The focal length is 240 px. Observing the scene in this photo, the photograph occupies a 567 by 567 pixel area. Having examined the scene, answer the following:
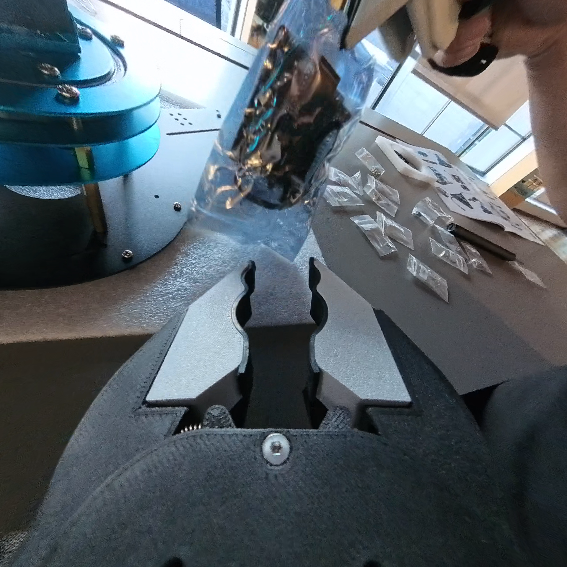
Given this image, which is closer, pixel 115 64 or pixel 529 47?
pixel 115 64

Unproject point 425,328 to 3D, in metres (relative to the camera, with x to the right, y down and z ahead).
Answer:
(0.140, 0.045, 0.234)

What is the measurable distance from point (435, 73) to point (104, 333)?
15.507 ft

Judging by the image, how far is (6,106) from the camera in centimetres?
7.4

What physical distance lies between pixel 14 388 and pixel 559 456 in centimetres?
29.4

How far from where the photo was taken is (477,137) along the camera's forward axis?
4404 millimetres

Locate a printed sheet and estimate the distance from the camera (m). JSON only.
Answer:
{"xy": [460, 184], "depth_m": 0.593}

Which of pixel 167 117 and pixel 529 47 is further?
pixel 167 117

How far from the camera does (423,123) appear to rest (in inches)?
157.93

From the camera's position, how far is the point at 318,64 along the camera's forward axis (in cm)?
12.3

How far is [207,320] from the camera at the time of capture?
3.52 inches

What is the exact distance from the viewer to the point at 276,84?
0.124 m

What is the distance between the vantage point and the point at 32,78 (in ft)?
0.280

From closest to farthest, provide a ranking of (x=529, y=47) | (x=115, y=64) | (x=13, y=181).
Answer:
(x=13, y=181) < (x=115, y=64) < (x=529, y=47)

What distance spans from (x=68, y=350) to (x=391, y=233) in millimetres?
332

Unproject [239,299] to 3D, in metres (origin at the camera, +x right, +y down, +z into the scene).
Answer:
(-0.018, 0.007, 0.100)

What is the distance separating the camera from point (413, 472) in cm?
4.7

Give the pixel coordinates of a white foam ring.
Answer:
[408,165]

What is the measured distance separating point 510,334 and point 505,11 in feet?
1.028
